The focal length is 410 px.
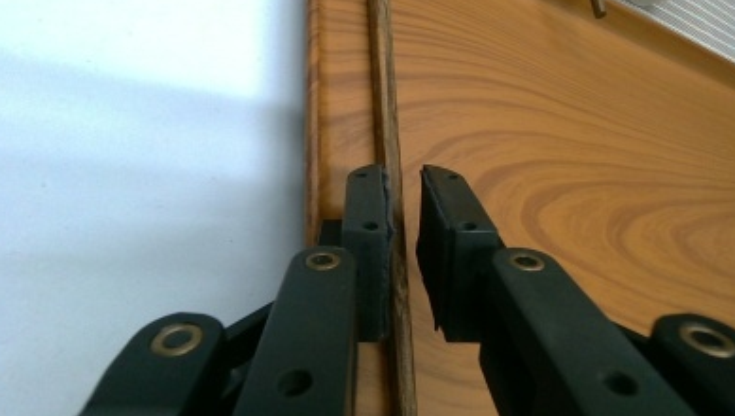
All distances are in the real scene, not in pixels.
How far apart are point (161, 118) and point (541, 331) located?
0.096 meters

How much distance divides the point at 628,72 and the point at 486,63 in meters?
0.105

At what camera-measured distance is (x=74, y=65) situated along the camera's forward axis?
9.5 cm

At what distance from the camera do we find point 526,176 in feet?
0.486

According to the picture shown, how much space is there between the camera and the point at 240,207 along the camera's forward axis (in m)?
0.104

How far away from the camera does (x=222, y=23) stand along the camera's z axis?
0.116 m

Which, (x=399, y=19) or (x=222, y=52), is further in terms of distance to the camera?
(x=399, y=19)

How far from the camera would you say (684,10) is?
285 millimetres

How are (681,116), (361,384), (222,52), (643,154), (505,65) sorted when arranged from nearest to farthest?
(361,384) → (222,52) → (505,65) → (643,154) → (681,116)

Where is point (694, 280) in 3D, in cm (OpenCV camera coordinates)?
(14.5, 3.2, 17.8)

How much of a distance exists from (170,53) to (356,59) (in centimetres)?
5.3

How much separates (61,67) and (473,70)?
0.126m

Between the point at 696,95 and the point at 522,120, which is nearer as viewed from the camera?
the point at 522,120

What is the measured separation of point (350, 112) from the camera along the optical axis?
0.399ft

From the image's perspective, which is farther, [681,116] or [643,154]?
[681,116]

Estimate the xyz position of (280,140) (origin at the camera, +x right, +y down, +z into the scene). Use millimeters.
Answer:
(-24, -19, 114)

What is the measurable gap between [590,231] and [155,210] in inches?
5.80

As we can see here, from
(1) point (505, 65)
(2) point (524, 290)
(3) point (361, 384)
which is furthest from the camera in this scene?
(1) point (505, 65)

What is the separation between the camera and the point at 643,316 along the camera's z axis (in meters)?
0.155

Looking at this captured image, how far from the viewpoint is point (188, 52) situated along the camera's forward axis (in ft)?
0.358

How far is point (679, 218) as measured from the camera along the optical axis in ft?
0.616

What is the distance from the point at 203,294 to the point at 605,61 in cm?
21.4

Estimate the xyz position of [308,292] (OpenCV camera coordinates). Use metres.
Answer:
(-0.009, 0.013, 0.063)
